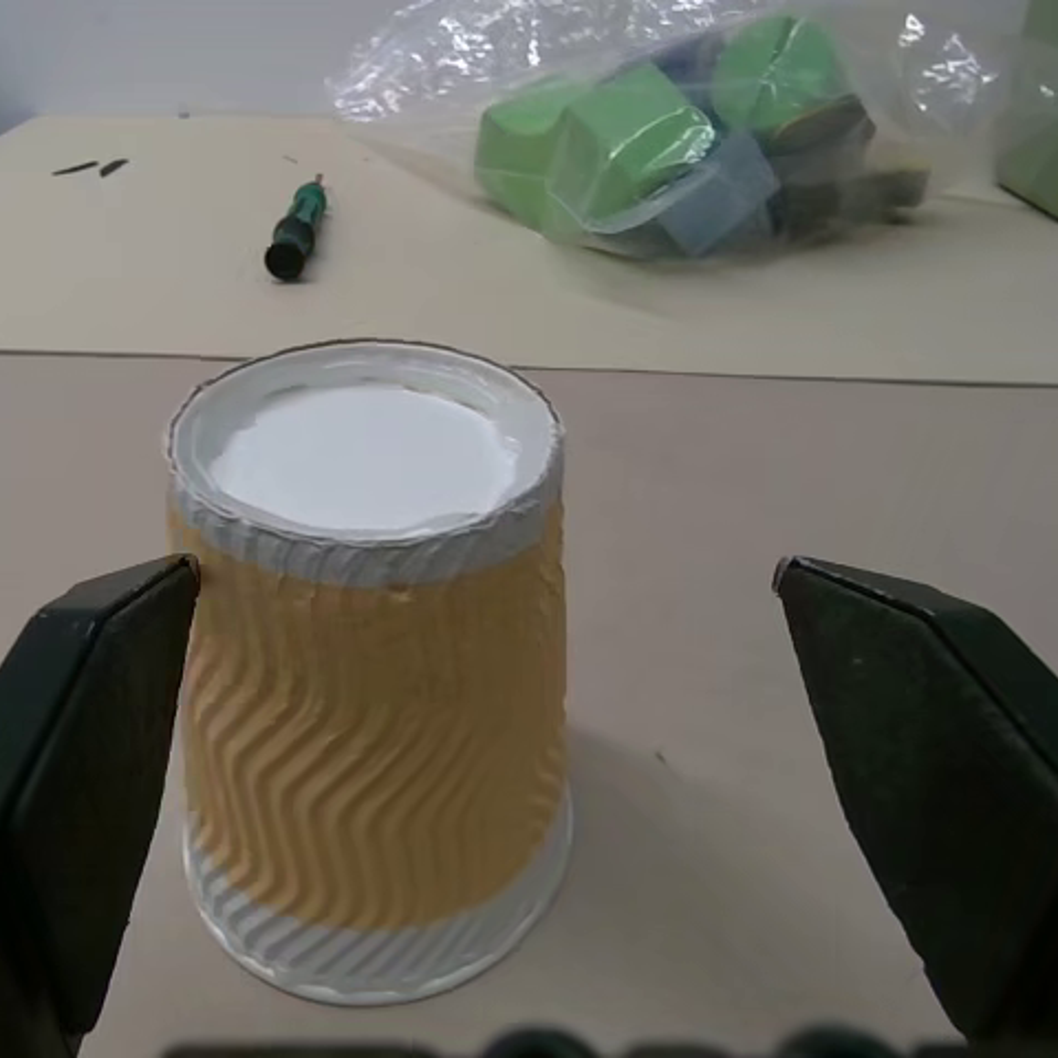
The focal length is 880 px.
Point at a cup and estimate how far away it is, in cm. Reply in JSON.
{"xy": [362, 660], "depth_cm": 11.4}
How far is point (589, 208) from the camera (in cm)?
39.0
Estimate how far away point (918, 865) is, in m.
0.075
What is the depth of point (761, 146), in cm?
38.3
